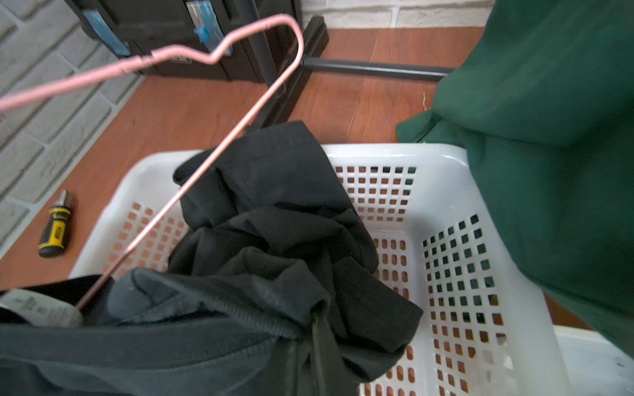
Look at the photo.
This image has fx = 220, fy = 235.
**Compute the displacement from the fingertips to the white basket located at (483,348) in the end-effector frame.
a: left 11.6 centimetres, up 6.2 centimetres, forward 2.7 centimetres
b: right 11.6 centimetres, up 6.2 centimetres, forward 2.7 centimetres
c: right 11.6 centimetres, down 6.2 centimetres, forward 2.7 centimetres
d: left 11.6 centimetres, down 6.2 centimetres, forward 2.7 centimetres**
c

